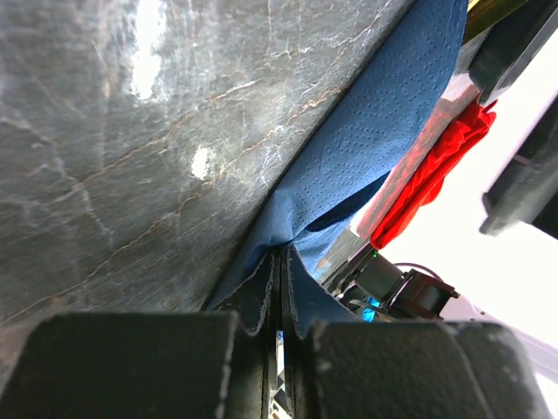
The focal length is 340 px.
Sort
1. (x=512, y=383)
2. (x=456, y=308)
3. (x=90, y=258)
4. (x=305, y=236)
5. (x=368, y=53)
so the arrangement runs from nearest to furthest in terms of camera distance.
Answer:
(x=512, y=383)
(x=90, y=258)
(x=368, y=53)
(x=305, y=236)
(x=456, y=308)

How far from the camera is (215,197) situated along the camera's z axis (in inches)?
3.57

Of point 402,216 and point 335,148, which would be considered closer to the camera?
point 335,148

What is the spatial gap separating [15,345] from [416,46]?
0.125m

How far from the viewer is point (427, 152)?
396 millimetres

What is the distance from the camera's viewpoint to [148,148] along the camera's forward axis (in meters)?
0.062

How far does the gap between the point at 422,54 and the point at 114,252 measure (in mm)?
100

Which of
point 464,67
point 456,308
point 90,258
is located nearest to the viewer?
point 90,258

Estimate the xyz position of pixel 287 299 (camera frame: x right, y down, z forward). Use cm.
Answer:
(0.2, 2.3, 8.8)

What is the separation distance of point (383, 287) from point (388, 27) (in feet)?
1.501

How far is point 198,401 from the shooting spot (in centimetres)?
3.0

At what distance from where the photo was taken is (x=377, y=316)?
52.5 cm

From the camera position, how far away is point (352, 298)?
55.2 cm

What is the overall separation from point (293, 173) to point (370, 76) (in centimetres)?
3.9

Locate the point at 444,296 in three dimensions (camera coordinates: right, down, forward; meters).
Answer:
(0.229, 0.121, 0.468)

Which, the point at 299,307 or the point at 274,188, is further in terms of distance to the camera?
the point at 274,188

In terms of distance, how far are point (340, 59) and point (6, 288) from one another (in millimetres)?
92

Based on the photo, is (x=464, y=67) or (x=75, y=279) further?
(x=464, y=67)

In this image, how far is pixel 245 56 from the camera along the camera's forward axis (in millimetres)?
66

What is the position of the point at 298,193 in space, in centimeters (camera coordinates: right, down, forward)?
(0.7, -0.5, 11.6)

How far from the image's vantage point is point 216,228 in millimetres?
103

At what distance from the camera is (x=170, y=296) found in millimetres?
108

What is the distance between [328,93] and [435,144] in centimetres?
33.4
